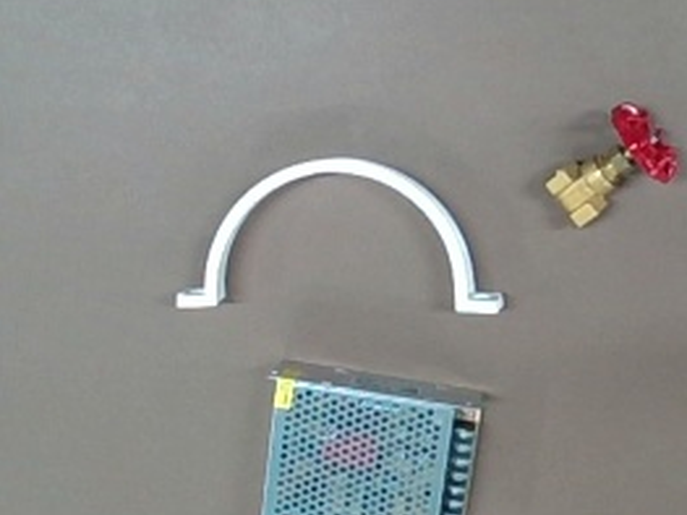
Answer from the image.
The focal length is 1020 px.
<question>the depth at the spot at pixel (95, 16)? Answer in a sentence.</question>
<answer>The z-distance from the camera to the spot at pixel (95, 16) is 64.2 centimetres.</answer>
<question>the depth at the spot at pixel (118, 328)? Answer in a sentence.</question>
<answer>The z-distance from the camera to the spot at pixel (118, 328) is 67.4 centimetres.</answer>
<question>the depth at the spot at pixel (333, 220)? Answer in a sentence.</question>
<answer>The z-distance from the camera to the spot at pixel (333, 220) is 63.7 centimetres.</answer>
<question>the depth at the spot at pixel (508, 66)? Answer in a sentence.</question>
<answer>The z-distance from the camera to the spot at pixel (508, 66) is 60.3 centimetres.</answer>
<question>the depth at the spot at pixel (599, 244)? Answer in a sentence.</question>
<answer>The z-distance from the camera to the spot at pixel (599, 244) is 61.0 centimetres.</answer>
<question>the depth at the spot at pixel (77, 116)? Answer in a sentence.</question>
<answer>The z-distance from the camera to the spot at pixel (77, 116) is 65.5 centimetres.</answer>
